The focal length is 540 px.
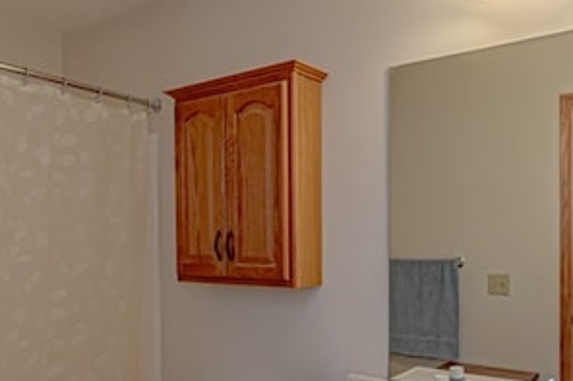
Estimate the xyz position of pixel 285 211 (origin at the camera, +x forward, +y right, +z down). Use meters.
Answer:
(1.84, 0.00, 0.08)

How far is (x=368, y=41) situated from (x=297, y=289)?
886 millimetres

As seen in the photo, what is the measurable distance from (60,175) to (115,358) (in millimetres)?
833

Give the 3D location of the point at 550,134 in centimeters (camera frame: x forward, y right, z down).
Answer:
(154, 77, -16)

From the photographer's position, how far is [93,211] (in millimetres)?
2414

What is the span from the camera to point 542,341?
1496 millimetres

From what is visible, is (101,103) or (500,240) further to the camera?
(101,103)

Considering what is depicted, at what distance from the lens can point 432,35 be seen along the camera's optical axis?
5.69 feet

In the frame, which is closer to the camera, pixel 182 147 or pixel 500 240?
pixel 500 240

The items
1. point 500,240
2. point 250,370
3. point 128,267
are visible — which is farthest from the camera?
point 128,267

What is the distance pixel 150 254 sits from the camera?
8.48 feet

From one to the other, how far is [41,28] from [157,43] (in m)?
0.77

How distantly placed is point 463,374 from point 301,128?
3.16ft

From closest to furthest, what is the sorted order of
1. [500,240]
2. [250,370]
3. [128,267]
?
[500,240]
[250,370]
[128,267]

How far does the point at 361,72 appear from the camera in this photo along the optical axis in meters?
1.88

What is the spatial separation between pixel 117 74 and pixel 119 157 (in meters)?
0.49

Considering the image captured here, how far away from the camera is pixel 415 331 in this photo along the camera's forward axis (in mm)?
1711

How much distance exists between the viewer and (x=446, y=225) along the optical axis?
1.70m

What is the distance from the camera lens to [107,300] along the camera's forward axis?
2421mm

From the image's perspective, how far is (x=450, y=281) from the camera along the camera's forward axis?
66.5 inches

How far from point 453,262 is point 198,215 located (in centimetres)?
98

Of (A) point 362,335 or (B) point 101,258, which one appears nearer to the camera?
(A) point 362,335

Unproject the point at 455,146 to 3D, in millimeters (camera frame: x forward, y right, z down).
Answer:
(1699, 541, -136)
